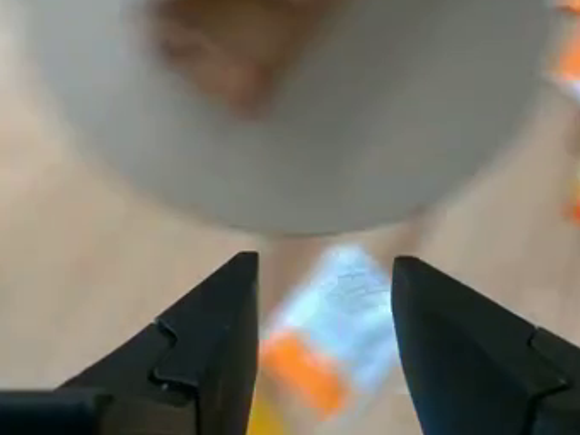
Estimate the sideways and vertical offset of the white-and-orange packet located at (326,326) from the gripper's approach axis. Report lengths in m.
Right 0.012m; down 0.127m
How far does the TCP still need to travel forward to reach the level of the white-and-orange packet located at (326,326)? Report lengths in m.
Approx. 0.173m
